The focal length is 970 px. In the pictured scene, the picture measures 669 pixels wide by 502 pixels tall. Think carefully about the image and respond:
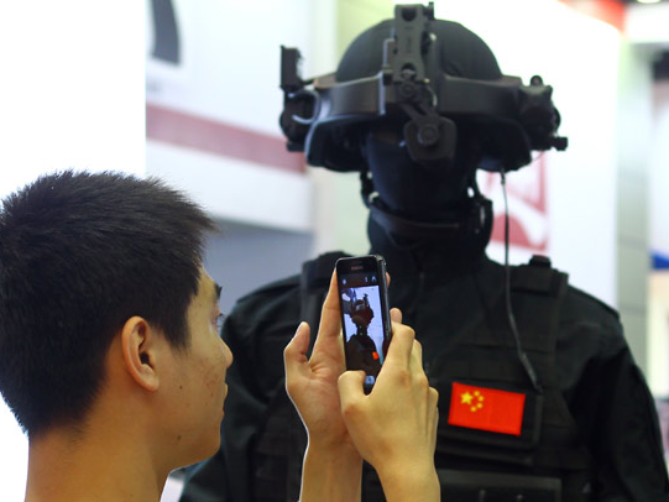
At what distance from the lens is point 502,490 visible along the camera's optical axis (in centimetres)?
166

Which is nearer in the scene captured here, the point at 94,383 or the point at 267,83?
the point at 94,383

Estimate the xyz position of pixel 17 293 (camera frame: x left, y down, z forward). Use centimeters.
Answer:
(34, 5, 105)

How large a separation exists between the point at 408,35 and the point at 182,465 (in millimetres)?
873

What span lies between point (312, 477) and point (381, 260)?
0.32 metres

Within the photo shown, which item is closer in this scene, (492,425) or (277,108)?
(492,425)

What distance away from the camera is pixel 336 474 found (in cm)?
131

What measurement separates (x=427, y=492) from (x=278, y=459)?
68 cm

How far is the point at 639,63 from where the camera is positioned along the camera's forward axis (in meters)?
6.36

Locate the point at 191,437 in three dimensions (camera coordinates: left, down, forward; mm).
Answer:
(165, 215, 1117)

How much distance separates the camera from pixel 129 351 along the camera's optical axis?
1037mm

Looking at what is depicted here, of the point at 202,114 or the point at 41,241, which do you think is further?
the point at 202,114

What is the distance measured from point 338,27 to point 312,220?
824 mm

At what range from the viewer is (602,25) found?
190 inches

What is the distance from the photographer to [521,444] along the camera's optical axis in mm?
1662

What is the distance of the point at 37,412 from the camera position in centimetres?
107

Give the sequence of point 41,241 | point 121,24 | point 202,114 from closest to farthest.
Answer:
point 41,241 < point 121,24 < point 202,114

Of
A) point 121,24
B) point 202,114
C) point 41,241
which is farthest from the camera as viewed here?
point 202,114

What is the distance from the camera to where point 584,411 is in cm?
171

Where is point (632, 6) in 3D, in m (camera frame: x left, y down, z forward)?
(-1.90, -1.55, 6.16)

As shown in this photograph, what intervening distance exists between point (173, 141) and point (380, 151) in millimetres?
2082

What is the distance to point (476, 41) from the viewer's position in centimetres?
184

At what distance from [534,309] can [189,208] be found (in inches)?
32.3
